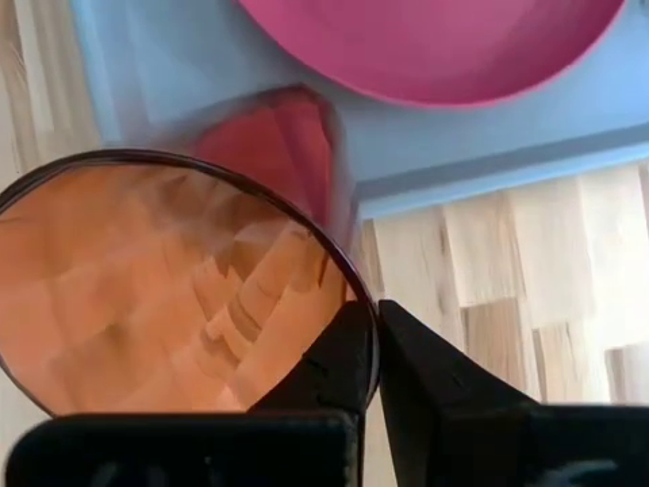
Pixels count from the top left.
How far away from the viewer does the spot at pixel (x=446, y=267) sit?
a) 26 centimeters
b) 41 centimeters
a) 26 centimeters
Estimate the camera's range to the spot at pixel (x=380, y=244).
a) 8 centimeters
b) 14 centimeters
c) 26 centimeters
c) 26 centimeters
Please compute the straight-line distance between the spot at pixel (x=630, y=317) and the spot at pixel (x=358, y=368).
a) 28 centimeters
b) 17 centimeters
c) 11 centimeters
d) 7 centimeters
a) 28 centimeters
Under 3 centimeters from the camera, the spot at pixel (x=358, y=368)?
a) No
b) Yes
a) No
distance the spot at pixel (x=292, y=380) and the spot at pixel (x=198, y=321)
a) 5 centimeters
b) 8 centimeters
b) 8 centimeters
